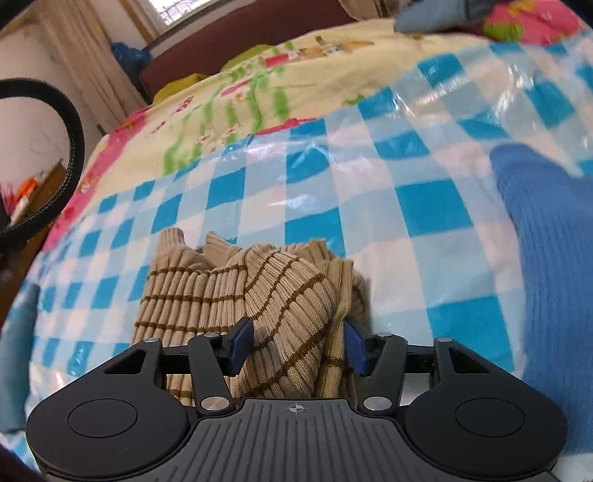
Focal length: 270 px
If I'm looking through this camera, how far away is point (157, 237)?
13.7 in from the camera.

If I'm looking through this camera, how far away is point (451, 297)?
6.3 in from the camera.

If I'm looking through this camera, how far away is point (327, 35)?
26.5 in from the camera.

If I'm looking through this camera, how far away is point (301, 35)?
54.7 in from the camera.

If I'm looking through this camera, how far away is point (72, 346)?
11.3 in from the camera.

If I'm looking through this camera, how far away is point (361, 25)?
25.9 in from the camera.

